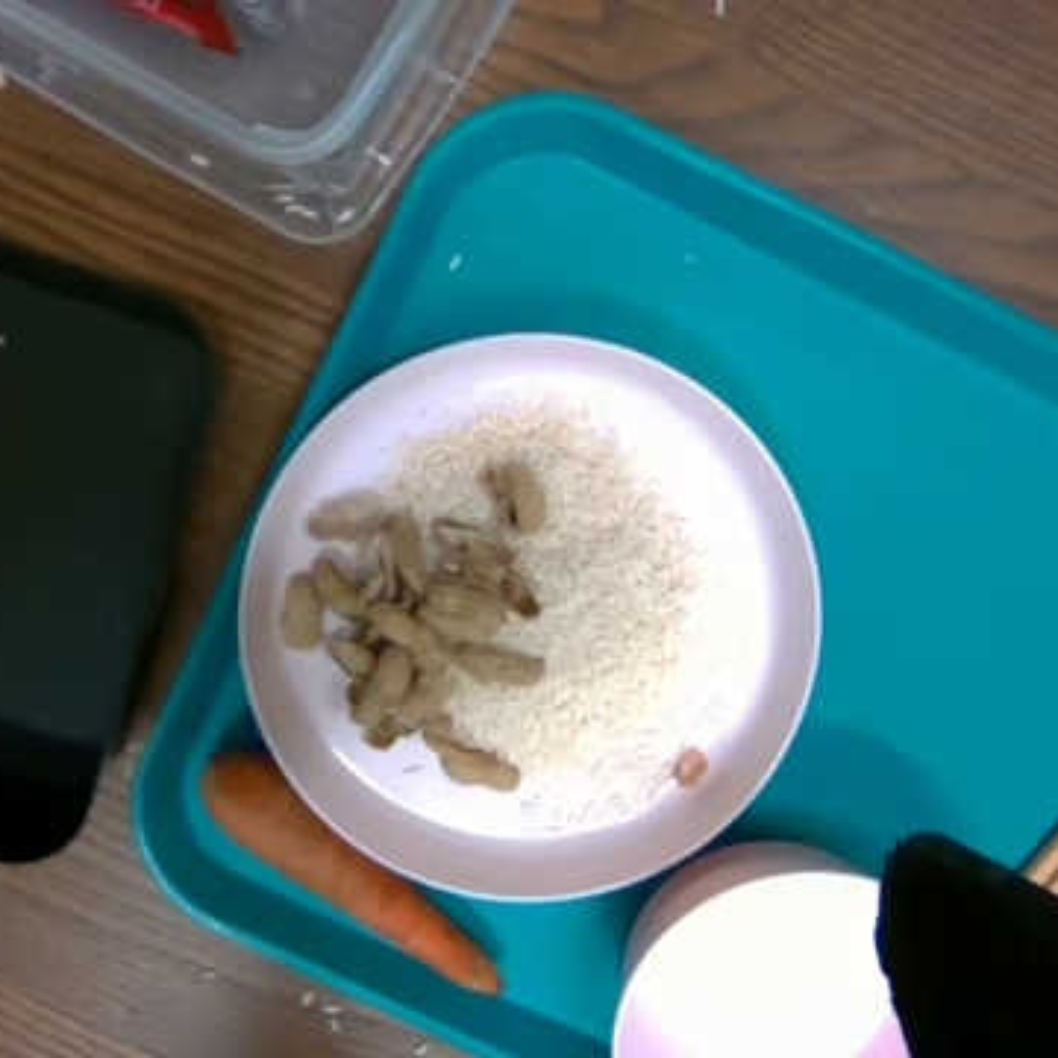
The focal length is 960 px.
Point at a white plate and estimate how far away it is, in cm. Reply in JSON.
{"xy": [436, 827], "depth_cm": 33.1}
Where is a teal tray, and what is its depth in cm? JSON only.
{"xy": [1056, 518], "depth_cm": 31.8}
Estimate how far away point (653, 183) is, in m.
0.304
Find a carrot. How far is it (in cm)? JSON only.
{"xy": [254, 803], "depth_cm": 31.3}
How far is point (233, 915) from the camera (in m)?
0.332
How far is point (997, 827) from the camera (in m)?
0.332
